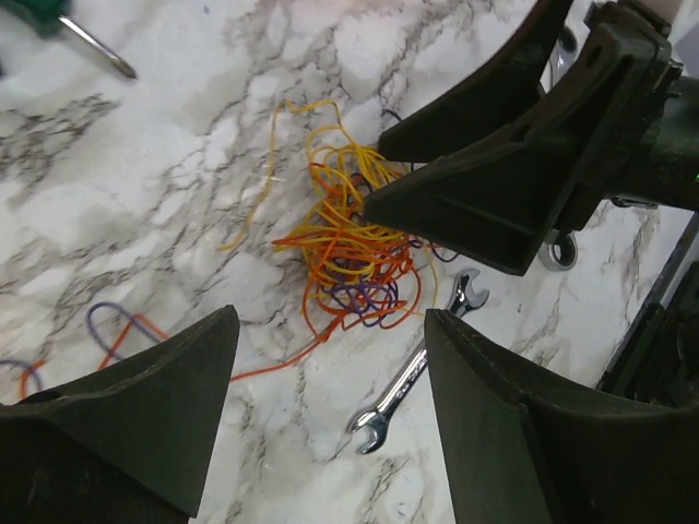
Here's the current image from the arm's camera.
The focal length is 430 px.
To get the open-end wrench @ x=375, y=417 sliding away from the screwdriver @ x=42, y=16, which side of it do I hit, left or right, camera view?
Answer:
Left.
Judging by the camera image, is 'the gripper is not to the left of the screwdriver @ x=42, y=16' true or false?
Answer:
True.
